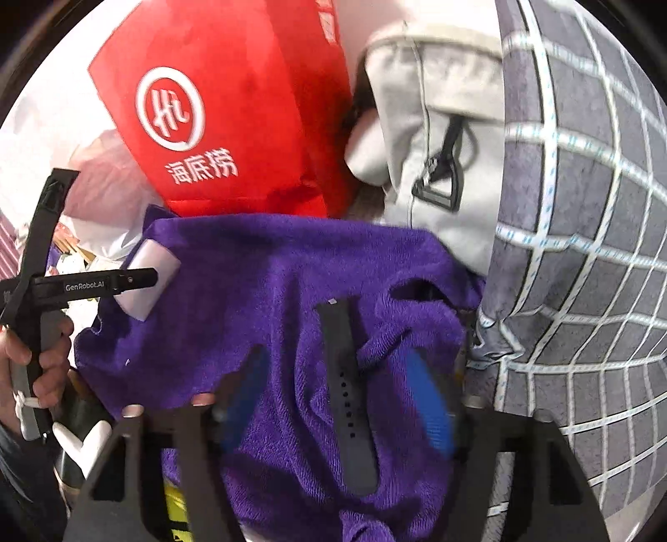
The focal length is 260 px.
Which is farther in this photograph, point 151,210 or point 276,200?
point 151,210

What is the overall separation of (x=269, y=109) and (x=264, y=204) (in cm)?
8.9

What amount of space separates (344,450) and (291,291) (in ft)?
0.410

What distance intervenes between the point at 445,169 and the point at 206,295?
0.221 m

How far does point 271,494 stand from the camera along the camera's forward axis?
10.6cm

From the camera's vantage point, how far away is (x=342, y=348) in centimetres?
16.2

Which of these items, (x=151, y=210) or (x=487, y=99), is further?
(x=151, y=210)

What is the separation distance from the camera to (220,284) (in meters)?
0.222

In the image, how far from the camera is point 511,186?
0.081 meters

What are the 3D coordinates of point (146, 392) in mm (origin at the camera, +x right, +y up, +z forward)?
(-172, -97, 166)

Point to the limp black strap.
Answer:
[347, 400]

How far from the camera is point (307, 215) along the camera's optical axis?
212 millimetres

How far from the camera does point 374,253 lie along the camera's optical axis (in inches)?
7.41

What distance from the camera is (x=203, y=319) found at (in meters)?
0.202

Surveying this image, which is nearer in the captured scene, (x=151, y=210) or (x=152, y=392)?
(x=152, y=392)

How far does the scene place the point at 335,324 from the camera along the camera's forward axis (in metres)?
0.174

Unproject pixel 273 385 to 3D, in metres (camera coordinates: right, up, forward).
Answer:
(-0.045, -0.069, 0.161)
